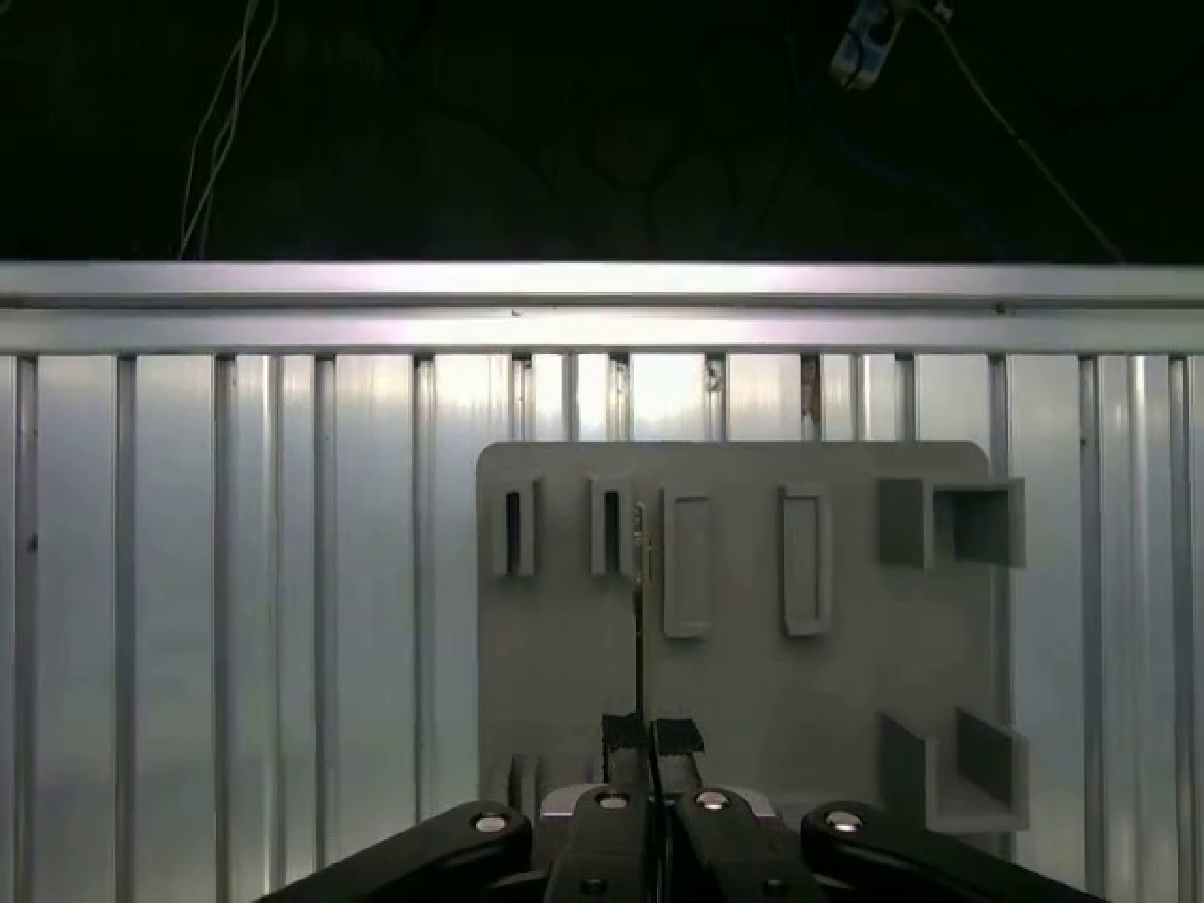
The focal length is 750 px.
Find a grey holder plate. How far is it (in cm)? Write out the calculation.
Pixel: (821, 621)
Edges: (480, 638), (994, 638)
Span in the image = 994 - 480 = 514 px
Real span ≈ 20.8 cm
Depth = focal length · real span / span in the image = 750 · 20.8 / 514 = 30.4 cm
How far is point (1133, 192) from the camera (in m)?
1.161
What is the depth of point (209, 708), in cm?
29.6
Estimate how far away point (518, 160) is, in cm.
112.2
